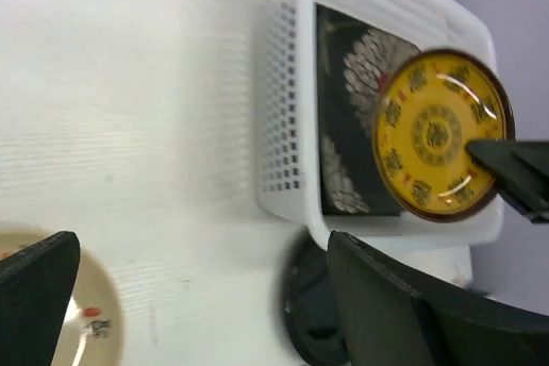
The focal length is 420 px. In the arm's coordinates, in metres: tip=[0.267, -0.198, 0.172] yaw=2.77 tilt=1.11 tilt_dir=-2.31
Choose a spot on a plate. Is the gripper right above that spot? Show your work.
Plate: at (443, 101)
Where the gripper would land: (61, 240)
Gap right in the image ≈ 0.281 m
Gap up in the image ≈ 0.118 m
Image right, in the arm's axes = (cos(yaw), sin(yaw)) = (cos(2.77), sin(2.77)) = (-0.932, 0.363)
Image up, in the arm's axes = (-sin(yaw), cos(yaw)) = (-0.363, -0.932)
Move = gap right · image right + gap up · image up = 0.281 · (-0.932, 0.363) + 0.118 · (-0.363, -0.932) = (-0.305, -0.008) m
Target = tip + move = (0.267, -0.198) + (-0.305, -0.008) = (-0.038, -0.206) m
Distance to move = √((-0.305)² + (-0.008)²) = 0.305 m
Lined up (within 0.02 m)? 0.305 ≥ 0.02, so no
